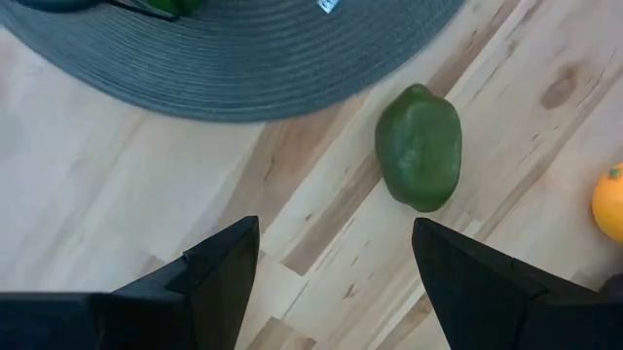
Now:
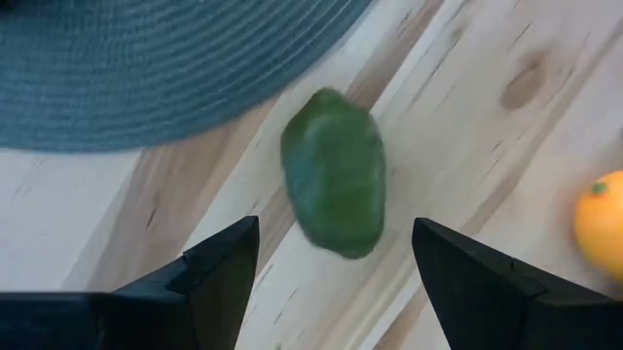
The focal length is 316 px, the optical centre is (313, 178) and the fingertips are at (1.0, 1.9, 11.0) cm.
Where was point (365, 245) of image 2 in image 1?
[437, 202]
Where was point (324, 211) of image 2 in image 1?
[416, 172]
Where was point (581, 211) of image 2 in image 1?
[599, 191]
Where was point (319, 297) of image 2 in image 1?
[389, 246]
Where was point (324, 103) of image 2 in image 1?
[417, 94]
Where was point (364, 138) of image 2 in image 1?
[449, 120]
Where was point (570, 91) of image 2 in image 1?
[596, 97]
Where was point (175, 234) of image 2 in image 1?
[283, 190]
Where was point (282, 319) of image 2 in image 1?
[357, 263]
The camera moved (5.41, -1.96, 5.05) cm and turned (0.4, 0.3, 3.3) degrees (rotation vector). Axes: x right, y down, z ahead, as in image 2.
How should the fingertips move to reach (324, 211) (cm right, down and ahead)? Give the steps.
In image 1: (416, 172)
Lens distortion: small
Corrected for the turn = (416, 172) rotated by (-0.4, -0.3, -3.3) degrees = (414, 168)
Parallax in x = 414 - 324 = 90 px
Pixels from centre = 414 - 313 = 101 px
Depth = (focal length * move right - pixels from centre * move ahead) / parallax = (316 * 5.41 - 101 * 5.05) / 90 = (1709.56 - 510.05) / 90 = 1199.51 / 90 = 13.3 cm
Right of the camera = (x - centre x) * depth / focal length = (324 - 313) * 13.3 / 316 = 0.5 cm
Down from the camera = (y - centre y) * depth / focal length = (211 - 178) * 13.3 / 316 = 1.4 cm
From the fingertips = (right, down, depth) - fingertips = (0.5, 1.4, 13.3) - (1.0, 1.9, 11.0) = (-0.5, -0.5, 2.3) cm
Between the fingers? no
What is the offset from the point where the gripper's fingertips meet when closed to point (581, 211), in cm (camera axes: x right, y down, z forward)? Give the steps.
In image 1: (599, 191)
Lens distortion: small
Corrected for the turn = (599, 191) rotated by (-0.4, -0.3, -3.3) degrees = (596, 177)
Parallax in y = 177 - 211 = -34 px
Pixels from centre = 177 - 178 = -1 px
Depth = (focal length * move down - pixels from centre * move ahead) / parallax = (316 * (-1.96) - (-1) * 5.05) / (-34) = (-619.36 - (-5.05)) / (-34) = -614.31 / (-34) = 18.1 cm
Right of the camera: about 15.6 cm
Down from the camera: about 1.9 cm
From the fingertips = (right, down, depth) - fingertips = (15.6, 1.9, 18.1) - (1.0, 1.9, 11.0) = (14.6, 0.0, 7.1) cm
Between the fingers? no
